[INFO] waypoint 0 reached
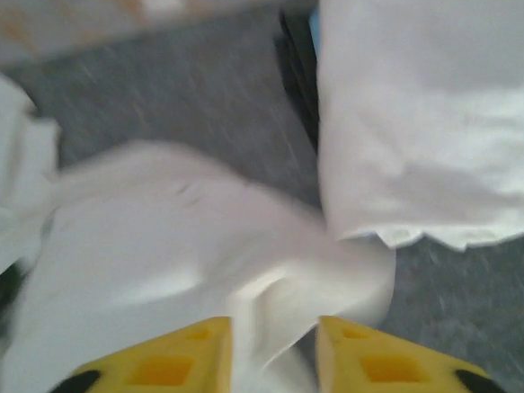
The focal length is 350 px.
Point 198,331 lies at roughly 81 mm from the camera.
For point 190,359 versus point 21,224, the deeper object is point 21,224.
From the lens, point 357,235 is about 262 mm away.
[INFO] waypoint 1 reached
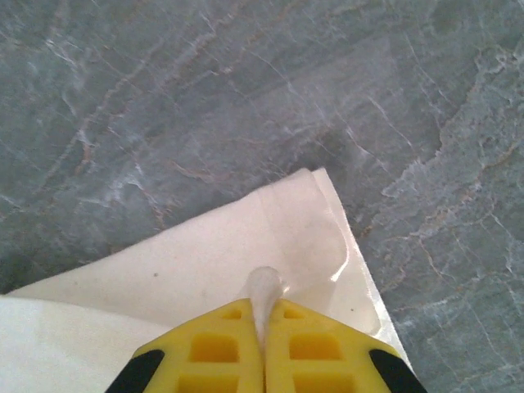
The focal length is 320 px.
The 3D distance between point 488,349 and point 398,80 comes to 118 mm.
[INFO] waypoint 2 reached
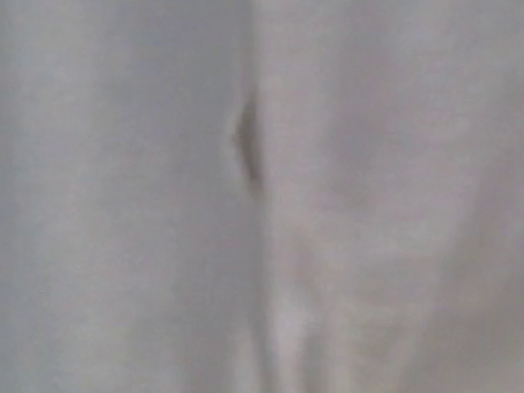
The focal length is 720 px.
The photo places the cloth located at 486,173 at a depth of 160 mm.
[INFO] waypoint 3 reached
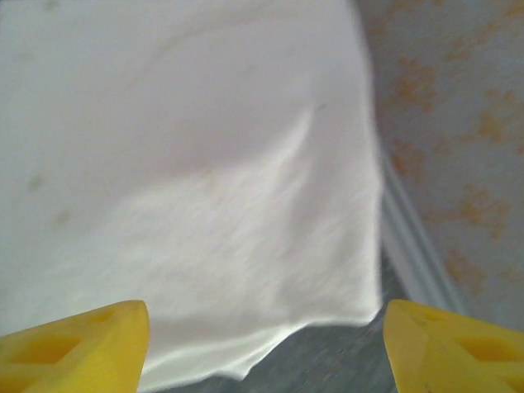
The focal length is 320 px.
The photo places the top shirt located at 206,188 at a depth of 200 mm.
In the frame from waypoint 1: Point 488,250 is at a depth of 129 mm.
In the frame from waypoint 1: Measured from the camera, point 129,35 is 142 mm away.
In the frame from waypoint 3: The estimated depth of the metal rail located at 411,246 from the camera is 344 mm.
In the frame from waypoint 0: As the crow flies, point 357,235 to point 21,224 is 329 mm.
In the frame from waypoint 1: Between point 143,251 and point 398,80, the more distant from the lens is point 143,251.
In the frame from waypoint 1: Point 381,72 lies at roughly 128 mm from the camera.
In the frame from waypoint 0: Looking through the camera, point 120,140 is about 390 mm away.
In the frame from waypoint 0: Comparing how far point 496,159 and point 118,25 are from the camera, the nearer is point 496,159.
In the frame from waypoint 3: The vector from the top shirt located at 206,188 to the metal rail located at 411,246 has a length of 251 mm.
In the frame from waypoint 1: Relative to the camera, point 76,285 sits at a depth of 154 mm.
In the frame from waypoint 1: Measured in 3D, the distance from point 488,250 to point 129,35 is 179 mm.
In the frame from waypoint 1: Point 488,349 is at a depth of 133 mm.
